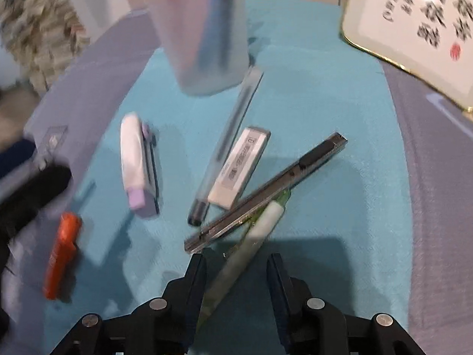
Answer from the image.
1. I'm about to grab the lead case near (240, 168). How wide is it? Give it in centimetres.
1.8 centimetres
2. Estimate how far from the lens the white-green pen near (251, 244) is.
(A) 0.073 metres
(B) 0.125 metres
B
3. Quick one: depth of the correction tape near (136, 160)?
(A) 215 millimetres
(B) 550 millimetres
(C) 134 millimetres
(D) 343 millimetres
C
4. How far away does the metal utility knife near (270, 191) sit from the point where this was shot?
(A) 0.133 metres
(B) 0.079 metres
A
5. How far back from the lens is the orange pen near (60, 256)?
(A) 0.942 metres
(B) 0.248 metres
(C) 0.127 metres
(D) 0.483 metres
C
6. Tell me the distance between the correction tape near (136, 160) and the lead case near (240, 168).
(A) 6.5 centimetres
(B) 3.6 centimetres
A
